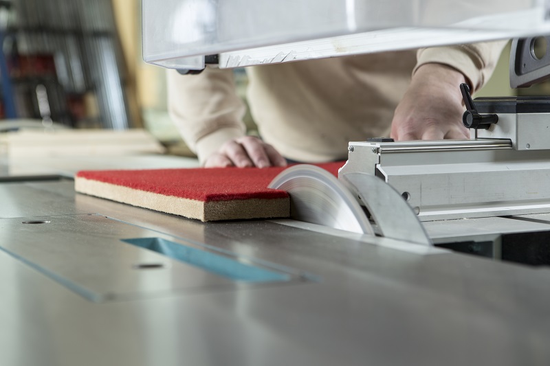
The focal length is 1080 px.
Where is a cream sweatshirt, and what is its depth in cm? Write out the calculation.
Pixel: (313, 99)
Endpoints: (176, 121), (492, 69)
Size in pixels = √((492 - 176)² + (121 - 69)²) = 320 px
Actual size ≈ 51.1 cm
Distance from the camera = focal length × actual size / size in pixels = 1080 × 51.1 / 320 = 172.5 cm
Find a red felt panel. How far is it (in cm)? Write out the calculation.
Pixel: (202, 182)
Endpoints: (76, 176), (336, 176)
Size in pixels = 336 - 76 = 260 px
Actual size ≈ 26.7 cm
Distance from the camera = focal length × actual size / size in pixels = 1080 × 26.7 / 260 = 110.9 cm
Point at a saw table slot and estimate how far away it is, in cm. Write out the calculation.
Pixel: (209, 261)
Endpoints: (122, 240), (287, 280)
Size in pixels = √((287 - 122)² + (280 - 240)²) = 170 px
Actual size ≈ 12.9 cm
Distance from the camera = focal length × actual size / size in pixels = 1080 × 12.9 / 170 = 82.0 cm
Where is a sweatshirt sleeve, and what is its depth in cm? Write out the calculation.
Pixel: (205, 109)
Endpoints: (192, 75), (219, 146)
Size in pixels = √((219 - 192)² + (146 - 75)²) = 76 px
Actual size ≈ 11.9 cm
Distance from the camera = focal length × actual size / size in pixels = 1080 × 11.9 / 76 = 169.1 cm
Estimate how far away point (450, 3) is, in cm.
77.4
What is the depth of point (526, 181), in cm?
98.4
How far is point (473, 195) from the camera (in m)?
0.960
